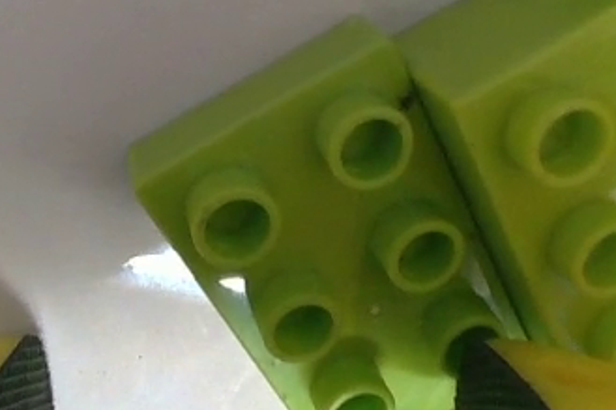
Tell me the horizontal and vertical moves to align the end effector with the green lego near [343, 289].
I'd say 1.0 centimetres right and 1.7 centimetres up.
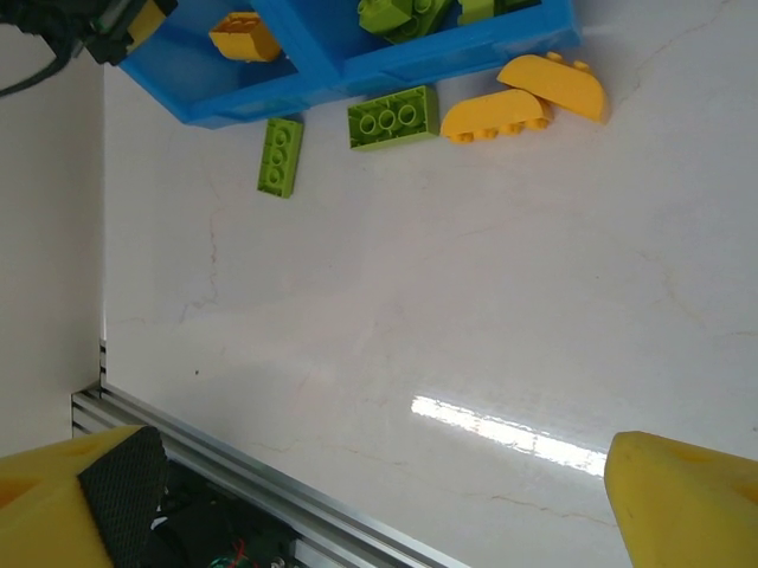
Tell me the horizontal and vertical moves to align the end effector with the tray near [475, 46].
I'd say 5.2 centimetres right and 7.5 centimetres up.
